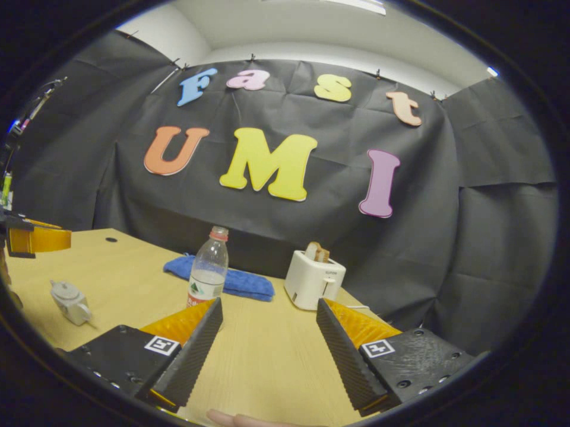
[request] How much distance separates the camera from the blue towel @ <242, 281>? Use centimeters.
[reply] about 54.9 centimeters
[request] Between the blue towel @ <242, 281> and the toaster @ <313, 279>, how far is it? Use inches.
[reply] about 8.8 inches
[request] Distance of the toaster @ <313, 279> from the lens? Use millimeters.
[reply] about 491 millimeters
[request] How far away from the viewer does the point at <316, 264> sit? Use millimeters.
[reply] about 506 millimeters
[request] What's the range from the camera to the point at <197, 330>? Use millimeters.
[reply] about 83 millimeters
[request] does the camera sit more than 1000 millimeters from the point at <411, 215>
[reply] no
